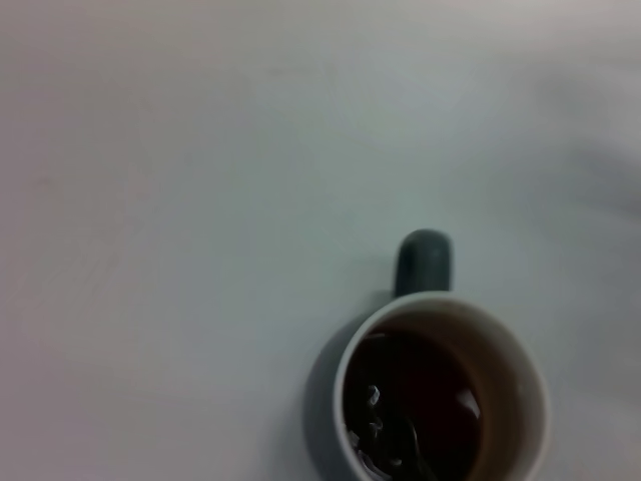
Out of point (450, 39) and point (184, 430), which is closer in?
Point (184, 430)
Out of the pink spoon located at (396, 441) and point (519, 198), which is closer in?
The pink spoon located at (396, 441)
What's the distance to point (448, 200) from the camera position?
339 mm
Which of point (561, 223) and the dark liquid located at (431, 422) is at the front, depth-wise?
The dark liquid located at (431, 422)
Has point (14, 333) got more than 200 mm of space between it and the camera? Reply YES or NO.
YES
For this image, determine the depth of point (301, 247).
324 mm
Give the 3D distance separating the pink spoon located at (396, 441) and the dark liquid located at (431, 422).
19 mm
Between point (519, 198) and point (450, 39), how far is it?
108 mm
